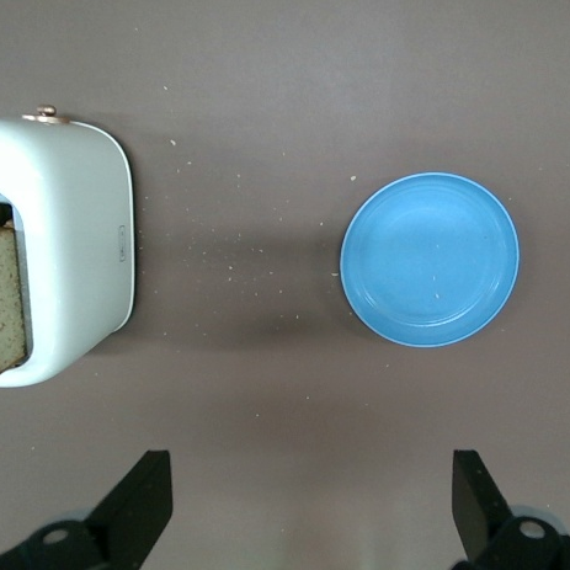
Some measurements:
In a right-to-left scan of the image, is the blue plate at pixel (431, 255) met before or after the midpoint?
before
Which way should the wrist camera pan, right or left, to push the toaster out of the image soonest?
right
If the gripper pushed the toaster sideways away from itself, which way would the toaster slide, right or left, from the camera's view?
left
